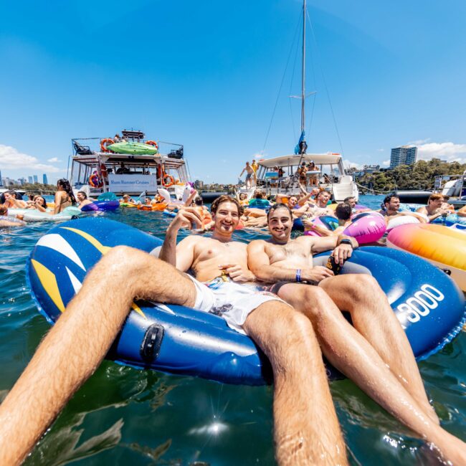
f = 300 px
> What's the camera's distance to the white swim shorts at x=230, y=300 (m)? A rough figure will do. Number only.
1.3
